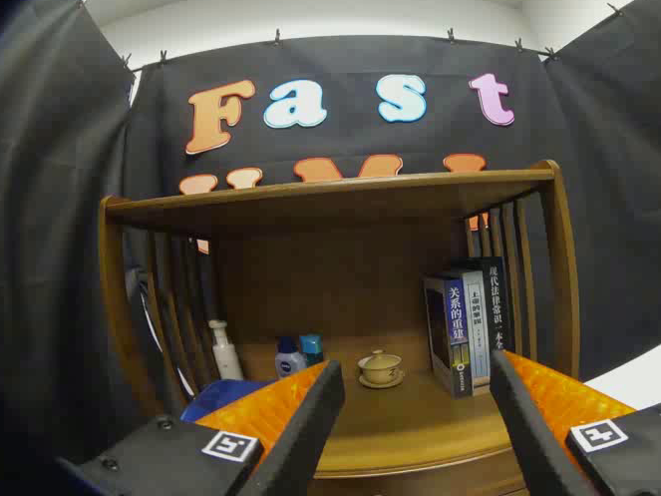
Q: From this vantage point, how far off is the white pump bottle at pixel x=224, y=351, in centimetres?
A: The white pump bottle at pixel x=224, y=351 sits about 59.0 centimetres away.
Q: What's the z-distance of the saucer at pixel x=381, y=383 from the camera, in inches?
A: Looks like 23.0 inches.
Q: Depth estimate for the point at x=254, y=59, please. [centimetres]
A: Its depth is about 122.7 centimetres.
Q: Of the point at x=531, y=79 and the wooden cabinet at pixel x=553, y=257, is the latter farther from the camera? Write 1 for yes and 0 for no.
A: 0
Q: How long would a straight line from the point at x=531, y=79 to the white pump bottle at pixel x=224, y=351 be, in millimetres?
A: That's roughly 1902 millimetres.
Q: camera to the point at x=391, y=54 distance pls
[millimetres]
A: It's about 1256 millimetres away.
